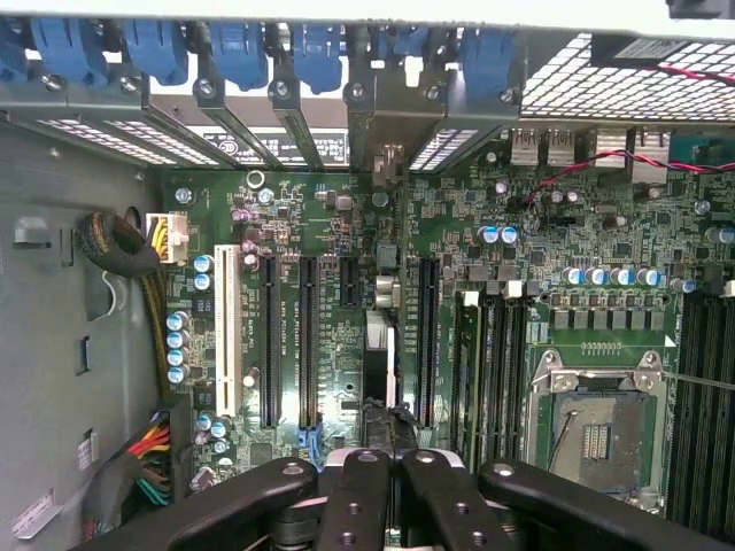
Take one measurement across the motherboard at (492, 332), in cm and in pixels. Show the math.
Actual size ≈ 27.1 cm
Endpoints: (169, 317), (680, 341)
Size in pixels = sqrt((680 - 169)^2 + (341 - 317)^2) = 512 px
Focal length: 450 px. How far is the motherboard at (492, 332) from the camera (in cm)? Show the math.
Depth = focal length * actual size / size in pixels = 450 * 27.1 / 512 = 23.8 cm
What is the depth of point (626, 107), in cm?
17.9
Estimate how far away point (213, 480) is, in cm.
24.2
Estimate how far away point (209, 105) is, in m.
0.122
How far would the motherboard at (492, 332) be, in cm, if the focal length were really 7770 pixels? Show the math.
Depth = focal length * actual size / size in pixels = 7770 * 27.1 / 512 = 411.3 cm
